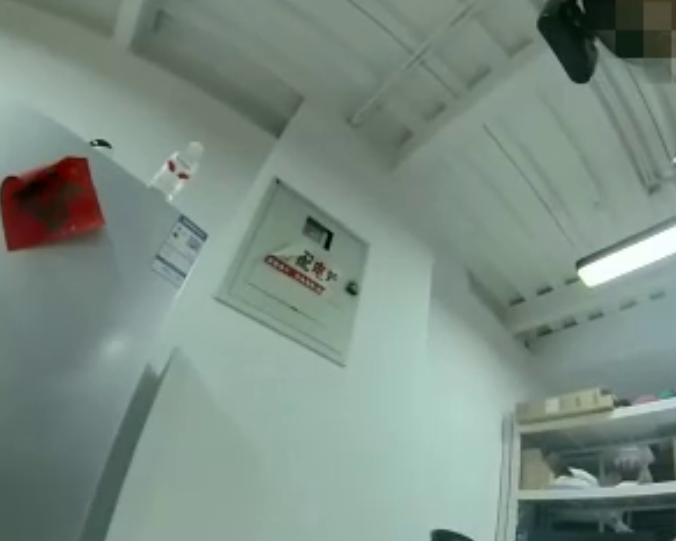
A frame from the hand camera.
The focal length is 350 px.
The spot at (x=105, y=237) is how far from the camera? A rough figure will do. 503 millimeters
depth of the spot at (x=80, y=472)
A rough figure will do. 346 millimeters
What's the 3D distance the spot at (x=105, y=237) to the spot at (x=33, y=374)? A rough figure will do. 237 millimeters
Is the spot at (x=372, y=258) more in the foreground than the spot at (x=33, y=374)? (yes/no) no
What's the depth to the spot at (x=203, y=414)? A rough figure will do. 776 millimeters
